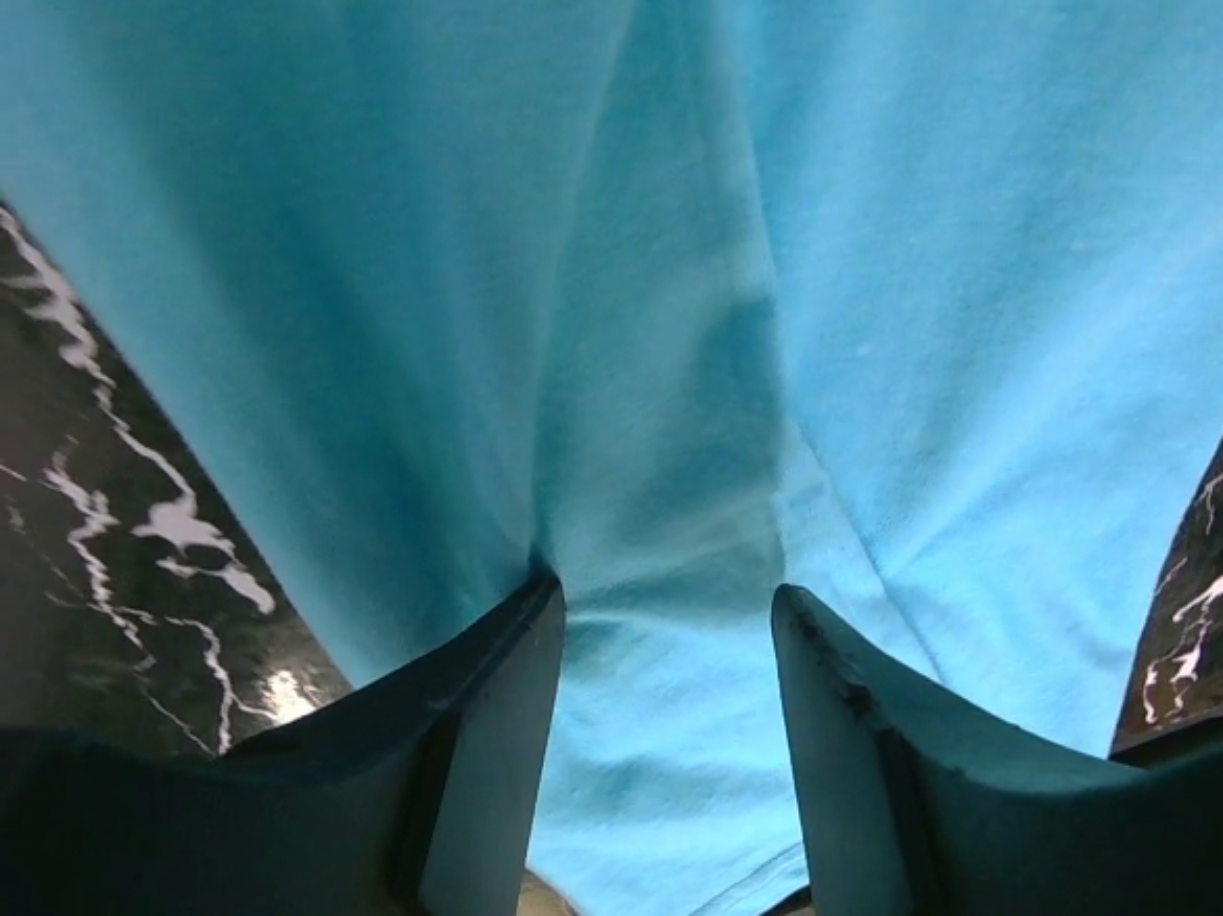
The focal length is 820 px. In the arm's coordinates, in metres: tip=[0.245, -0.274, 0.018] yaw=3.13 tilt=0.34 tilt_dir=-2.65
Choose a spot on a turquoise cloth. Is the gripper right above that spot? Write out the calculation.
Turquoise cloth: at (695, 300)
Where the gripper would land: (659, 597)
Gap right in the picture: about 0.007 m
Gap up in the picture: about 0.056 m
Picture right, in the arm's axes = (cos(yaw), sin(yaw)) = (cos(3.13), sin(3.13)) = (-1.000, 0.012)
Picture up, in the arm's axes = (-sin(yaw), cos(yaw)) = (-0.012, -1.000)
Move = gap right * picture right + gap up * picture up = 0.007 * (-1.000, 0.012) + 0.056 * (-0.012, -1.000) = (-0.008, -0.056) m
Target = tip + move = (0.245, -0.274) + (-0.008, -0.056) = (0.237, -0.330) m
Length of the move = sqrt((-0.008)^2 + (-0.056)^2) = 0.057 m
Lined up (within 0.02 m)? 0.057 >= 0.02, so no
